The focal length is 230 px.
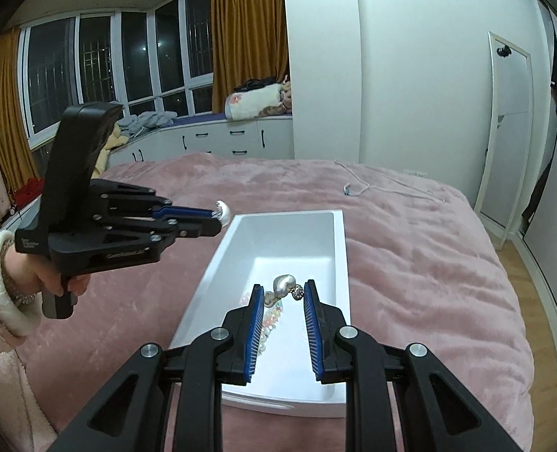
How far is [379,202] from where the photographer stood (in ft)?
1.76

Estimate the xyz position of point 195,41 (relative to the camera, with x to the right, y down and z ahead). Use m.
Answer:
(-0.935, -2.055, 1.830)

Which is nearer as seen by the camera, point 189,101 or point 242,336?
point 242,336

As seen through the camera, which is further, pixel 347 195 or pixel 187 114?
pixel 187 114

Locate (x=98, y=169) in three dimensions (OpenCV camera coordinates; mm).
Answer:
(-1332, -422, 1287)

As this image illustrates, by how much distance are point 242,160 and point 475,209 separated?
1418 mm

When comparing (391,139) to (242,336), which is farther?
(391,139)

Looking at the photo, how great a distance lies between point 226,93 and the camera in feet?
6.43

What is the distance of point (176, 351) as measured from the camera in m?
0.07

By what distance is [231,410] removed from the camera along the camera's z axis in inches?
8.28

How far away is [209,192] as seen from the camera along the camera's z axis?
0.64 meters

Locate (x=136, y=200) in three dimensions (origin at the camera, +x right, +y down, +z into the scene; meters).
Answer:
(-0.130, -0.024, 0.182)

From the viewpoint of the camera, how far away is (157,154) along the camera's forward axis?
191.6cm

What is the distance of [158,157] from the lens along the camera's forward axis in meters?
1.94

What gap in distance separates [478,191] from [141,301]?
67.44 inches

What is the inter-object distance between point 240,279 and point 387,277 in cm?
24.5

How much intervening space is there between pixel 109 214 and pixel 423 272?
1.485 ft

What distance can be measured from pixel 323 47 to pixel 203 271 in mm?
1180

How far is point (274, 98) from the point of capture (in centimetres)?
144.8

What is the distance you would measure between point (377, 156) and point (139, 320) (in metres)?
1.31

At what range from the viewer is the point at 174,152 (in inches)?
77.78

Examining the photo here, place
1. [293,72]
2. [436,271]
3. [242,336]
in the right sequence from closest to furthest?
[242,336] → [436,271] → [293,72]

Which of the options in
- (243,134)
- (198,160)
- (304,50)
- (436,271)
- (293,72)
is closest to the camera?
(436,271)
